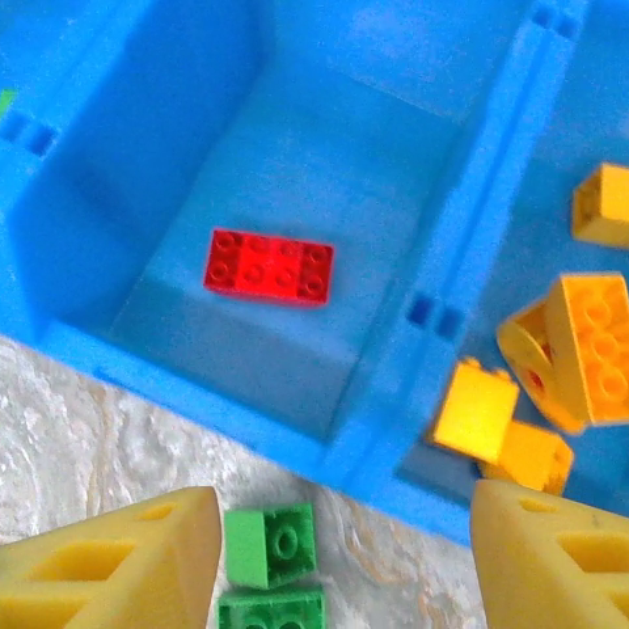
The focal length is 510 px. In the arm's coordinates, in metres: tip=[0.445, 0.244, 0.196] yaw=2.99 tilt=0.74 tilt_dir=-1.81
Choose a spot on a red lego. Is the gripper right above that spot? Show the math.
Red lego: at (250, 265)
Spot straight below the gripper: (323, 488)
Gap right in the picture ≈ -0.036 m
Gap up in the picture ≈ 0.109 m
Picture right, in the arm's axes = (cos(yaw), sin(yaw)) = (cos(2.99), sin(2.99)) = (-0.989, 0.151)
Picture up, in the arm's axes = (-sin(yaw), cos(yaw)) = (-0.151, -0.989)
Move = gap right × picture right + gap up × picture up = -0.036 × (-0.989, 0.151) + 0.109 × (-0.151, -0.989) = (0.019, -0.113) m
New position = tip + move = (0.445, 0.244) + (0.019, -0.113) = (0.464, 0.131) m
Length of the move = √(0.019² + (-0.113)²) = 0.115 m
Lined up (within 0.02 m)? 0.115 ≥ 0.02, so no
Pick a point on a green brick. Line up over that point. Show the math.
Green brick: at (270, 544)
Spot straight below the gripper: (323, 488)
Gap right in the picture ≈ -0.024 m
Gap up in the picture ≈ -0.025 m
Picture right, in the arm's axes = (cos(yaw), sin(yaw)) = (cos(2.99), sin(2.99)) = (-0.989, 0.151)
Picture up, in the arm's axes = (-sin(yaw), cos(yaw)) = (-0.151, -0.989)
Move = gap right × picture right + gap up × picture up = -0.024 × (-0.989, 0.151) + (-0.025) × (-0.151, -0.989) = (0.028, 0.021) m
New position = tip + move = (0.445, 0.244) + (0.028, 0.021) = (0.473, 0.265) m
Length of the move = √(0.028² + 0.021²) = 0.035 m
Lined up to begin with (within 0.02 m)? 0.035 ≥ 0.02, so no
